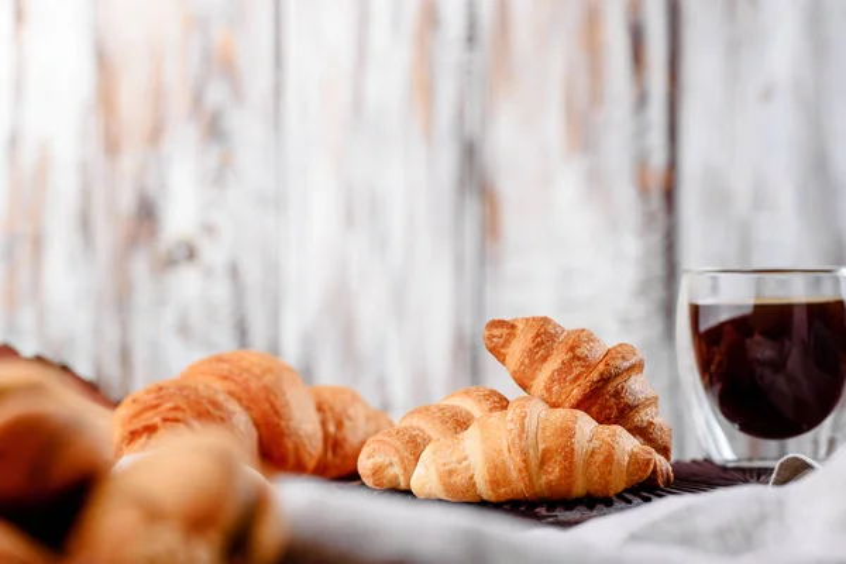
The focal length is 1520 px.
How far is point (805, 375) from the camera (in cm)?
63.3
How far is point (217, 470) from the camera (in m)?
0.348
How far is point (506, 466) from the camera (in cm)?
55.0
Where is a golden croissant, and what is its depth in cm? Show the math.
Pixel: (253, 413)
Opposite edges: (126, 399), (391, 425)
Apparent span = sqrt((391 - 126)^2 + (425 - 399)^2) = 266 px
Physical span ≈ 11.5 cm
Distance from the camera = focal length * physical span / apparent span = 1520 * 11.5 / 266 = 65.7 cm
